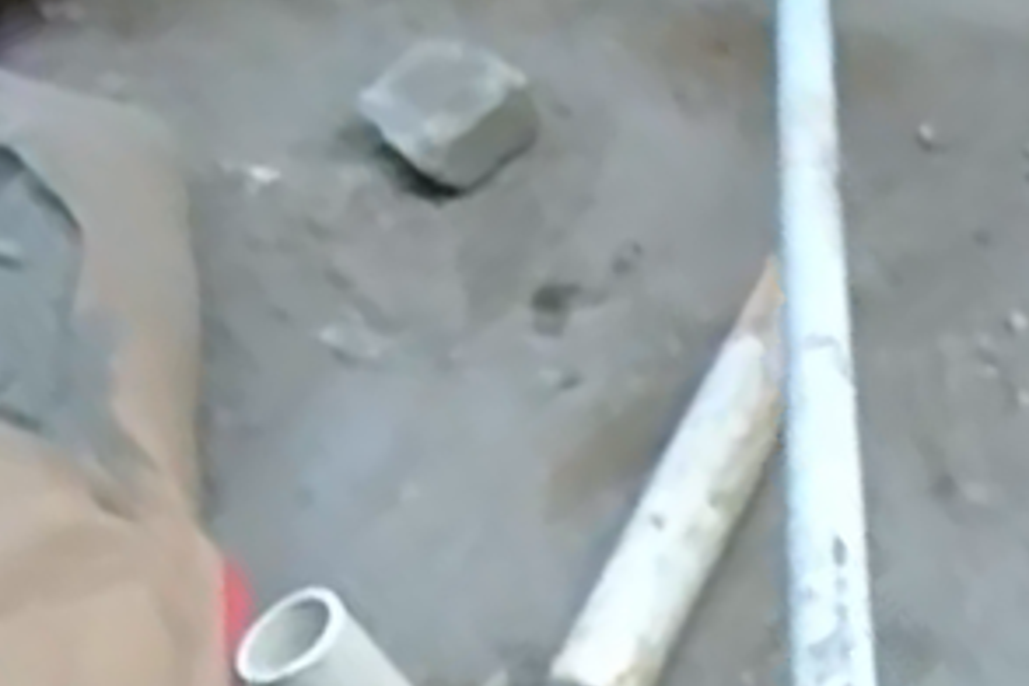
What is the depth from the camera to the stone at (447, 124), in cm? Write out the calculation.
Opposite edges: (404, 50), (507, 160)
True span across the view ~ 6.0 cm
Span in pixels = sqrt((507 - 404)**2 + (160 - 50)**2) = 151 px
Focal length ~ 2240 px
Distance from the camera = focal length * true span / span in pixels = 2240 * 6.0 / 151 = 89.0 cm
